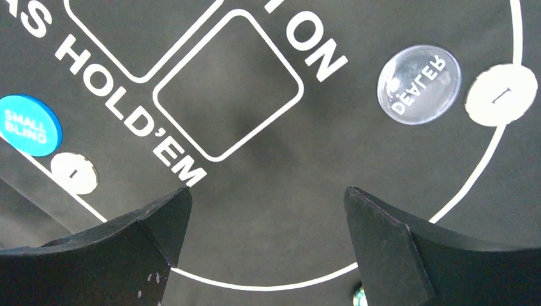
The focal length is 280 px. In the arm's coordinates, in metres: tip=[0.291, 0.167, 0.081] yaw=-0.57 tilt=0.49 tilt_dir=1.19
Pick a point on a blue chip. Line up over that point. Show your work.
Blue chip: at (30, 129)
Going straight down, the gripper lands at: (275, 148)
Error right in the image: about -0.194 m
Error up in the image: about 0.012 m
Image right, in the arm's axes = (cos(yaw), sin(yaw)) = (cos(-0.57), sin(-0.57)) = (0.842, -0.540)
Image up, in the arm's axes = (-sin(yaw), cos(yaw)) = (0.540, 0.842)
Move = error right * image right + error up * image up = -0.194 * (0.842, -0.540) + 0.012 * (0.540, 0.842) = (-0.157, 0.115) m
New position = tip + move = (0.291, 0.167) + (-0.157, 0.115) = (0.134, 0.282) m
Length of the move = sqrt((-0.157)^2 + 0.115^2) = 0.195 m
Lined up to begin with (within 0.02 m)? 0.195 >= 0.02, so no
